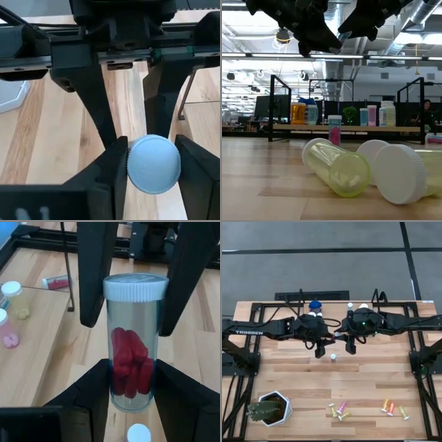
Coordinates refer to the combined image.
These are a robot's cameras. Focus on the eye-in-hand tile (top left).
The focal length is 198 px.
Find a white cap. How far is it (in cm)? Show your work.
Pixel: (153, 163)
Opposite edges: (154, 134), (154, 194)
Apparent size = 194 - 134 = 60 px
Physical size: about 2.7 cm
Distance = focal length * physical size / apparent size = 198 * 2.7 / 60 = 8.9 cm
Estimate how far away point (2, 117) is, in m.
0.414
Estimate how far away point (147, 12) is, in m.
0.117
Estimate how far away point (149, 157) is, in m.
0.090
